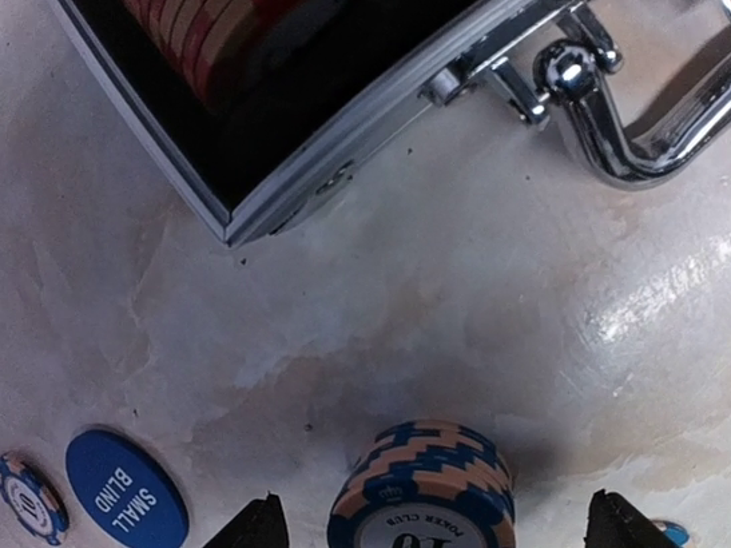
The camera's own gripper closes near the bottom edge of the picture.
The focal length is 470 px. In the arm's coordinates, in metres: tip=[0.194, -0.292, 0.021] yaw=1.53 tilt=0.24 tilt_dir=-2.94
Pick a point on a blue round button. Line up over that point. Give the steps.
Blue round button: pixel (120, 485)
Spot straight below the gripper: (435, 523)
Gap right in the image ≈ -0.099 m
Gap up in the image ≈ -0.013 m, after correcting for the viewing angle (in raw pixels, the point is above the landing spot)
Image right, in the arm's axes = (cos(yaw), sin(yaw)) = (cos(1.53), sin(1.53)) = (0.041, 0.999)
Image up, in the arm's axes = (-sin(yaw), cos(yaw)) = (-0.999, 0.041)
Move = gap right × image right + gap up × image up = -0.099 × (0.041, 0.999) + (-0.013) × (-0.999, 0.041) = (0.009, -0.099) m
Goal = tip + move = (0.194, -0.292) + (0.009, -0.099) = (0.203, -0.391) m
Distance to move = √(0.009² + (-0.099)²) = 0.099 m
Already lined up (within 0.02 m)? 0.099 ≥ 0.02, so no
